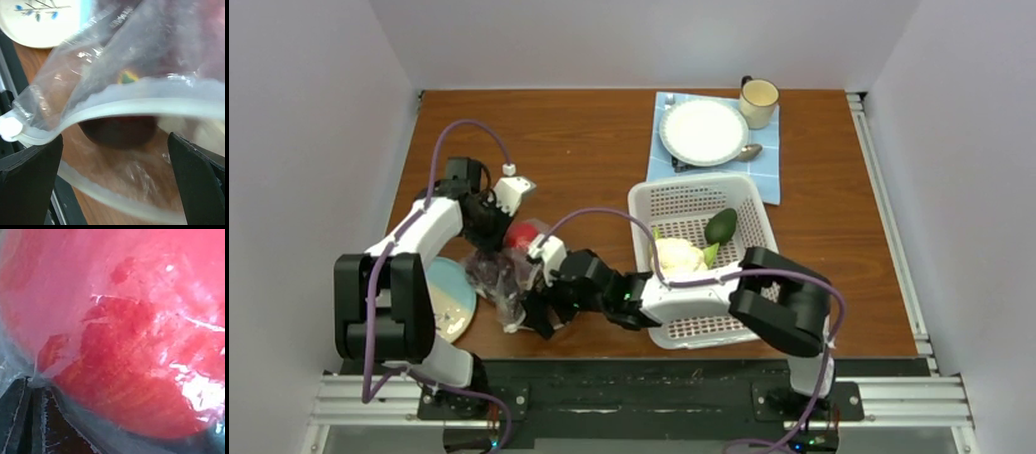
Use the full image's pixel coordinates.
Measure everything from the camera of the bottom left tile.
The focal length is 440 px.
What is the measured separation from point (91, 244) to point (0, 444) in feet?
0.164

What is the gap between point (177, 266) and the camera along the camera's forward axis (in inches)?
4.13

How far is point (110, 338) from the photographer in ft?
0.345

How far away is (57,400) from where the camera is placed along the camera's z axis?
118 millimetres

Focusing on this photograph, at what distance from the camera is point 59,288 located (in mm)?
107

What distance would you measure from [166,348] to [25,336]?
36 mm

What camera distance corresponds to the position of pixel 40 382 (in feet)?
0.385

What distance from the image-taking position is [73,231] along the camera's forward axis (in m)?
0.106

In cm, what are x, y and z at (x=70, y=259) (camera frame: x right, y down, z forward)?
(-1.0, -2.0, 10.6)

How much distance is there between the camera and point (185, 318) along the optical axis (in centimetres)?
10.7

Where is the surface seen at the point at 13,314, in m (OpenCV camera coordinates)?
(-0.026, -0.007, 0.115)

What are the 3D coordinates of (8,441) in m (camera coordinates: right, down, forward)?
(-0.022, 0.021, 0.093)

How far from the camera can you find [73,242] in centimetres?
10.6

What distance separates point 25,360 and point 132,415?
3.2 centimetres

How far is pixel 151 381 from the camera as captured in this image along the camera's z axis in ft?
0.361

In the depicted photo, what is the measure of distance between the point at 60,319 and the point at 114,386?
0.021 m
